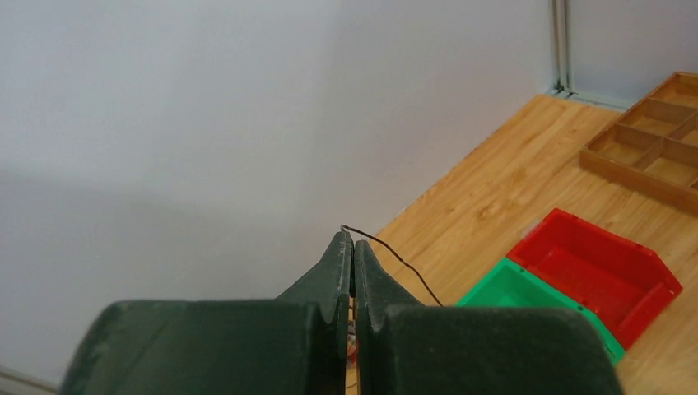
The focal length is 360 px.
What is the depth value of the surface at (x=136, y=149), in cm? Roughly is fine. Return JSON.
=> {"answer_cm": 49}
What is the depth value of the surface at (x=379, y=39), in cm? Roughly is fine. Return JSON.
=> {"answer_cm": 60}
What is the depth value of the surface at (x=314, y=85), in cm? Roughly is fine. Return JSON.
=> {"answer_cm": 58}
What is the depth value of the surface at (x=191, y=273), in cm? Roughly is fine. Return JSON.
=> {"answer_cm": 61}
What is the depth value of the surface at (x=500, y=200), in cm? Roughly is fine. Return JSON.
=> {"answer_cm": 72}
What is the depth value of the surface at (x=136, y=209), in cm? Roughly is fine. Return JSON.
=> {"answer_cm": 52}
